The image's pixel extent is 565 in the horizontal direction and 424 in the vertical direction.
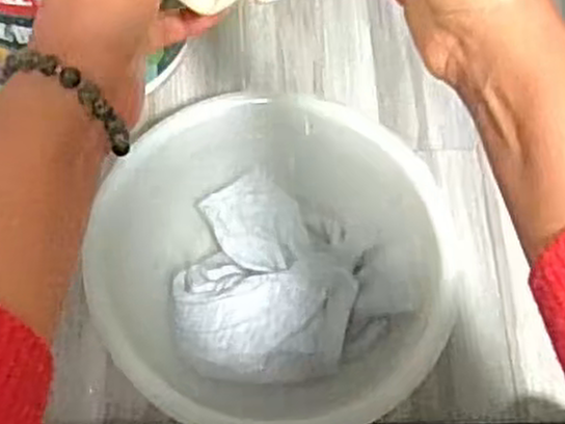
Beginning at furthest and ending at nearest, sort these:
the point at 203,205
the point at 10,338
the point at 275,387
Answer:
the point at 203,205 → the point at 275,387 → the point at 10,338

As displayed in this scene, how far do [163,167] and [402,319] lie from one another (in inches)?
10.84

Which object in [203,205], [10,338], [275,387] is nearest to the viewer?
[10,338]

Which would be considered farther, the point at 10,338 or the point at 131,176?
the point at 131,176

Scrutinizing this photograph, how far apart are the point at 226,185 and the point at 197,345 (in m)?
0.183

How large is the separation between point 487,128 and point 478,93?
15mm

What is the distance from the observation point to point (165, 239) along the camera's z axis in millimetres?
809

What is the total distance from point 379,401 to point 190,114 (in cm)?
33.3

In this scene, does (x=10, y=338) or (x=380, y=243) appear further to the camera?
(x=380, y=243)

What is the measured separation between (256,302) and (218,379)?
8.0cm

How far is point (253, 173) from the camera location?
859 mm

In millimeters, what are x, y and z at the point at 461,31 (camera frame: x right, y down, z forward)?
(72, -73, 336)

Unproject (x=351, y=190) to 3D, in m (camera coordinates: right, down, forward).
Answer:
(0.070, -0.022, 0.843)

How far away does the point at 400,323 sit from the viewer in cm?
79.2

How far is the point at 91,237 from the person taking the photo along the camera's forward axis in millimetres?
748

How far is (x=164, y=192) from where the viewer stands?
2.628 feet

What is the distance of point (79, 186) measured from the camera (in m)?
0.319

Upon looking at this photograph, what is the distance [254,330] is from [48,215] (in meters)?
0.481

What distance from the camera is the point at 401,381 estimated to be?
0.729 m

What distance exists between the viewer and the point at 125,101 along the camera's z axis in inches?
13.41

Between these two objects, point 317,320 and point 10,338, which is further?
point 317,320

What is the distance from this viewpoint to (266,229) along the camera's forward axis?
2.736ft

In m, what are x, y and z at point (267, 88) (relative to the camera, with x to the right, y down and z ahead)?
(-0.018, -0.144, 0.954)
